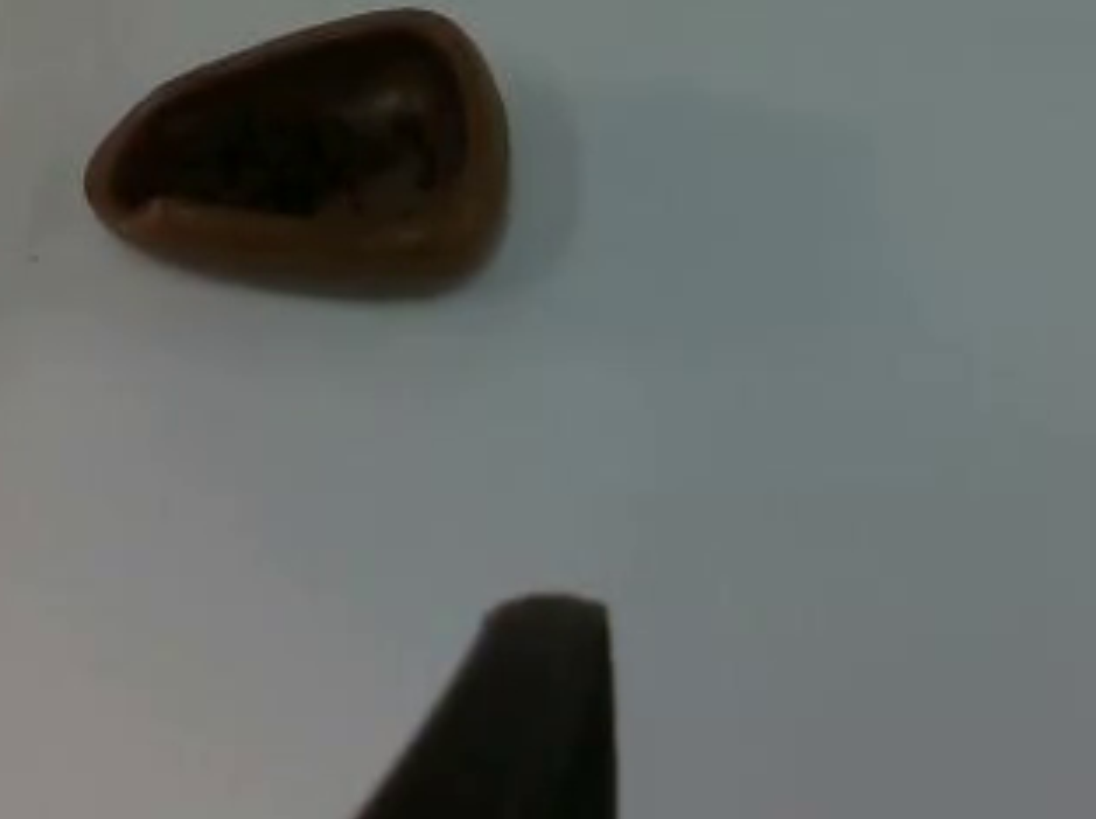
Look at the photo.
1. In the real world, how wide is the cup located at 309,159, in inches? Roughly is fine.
about 4 inches
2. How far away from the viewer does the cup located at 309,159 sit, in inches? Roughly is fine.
about 20 inches
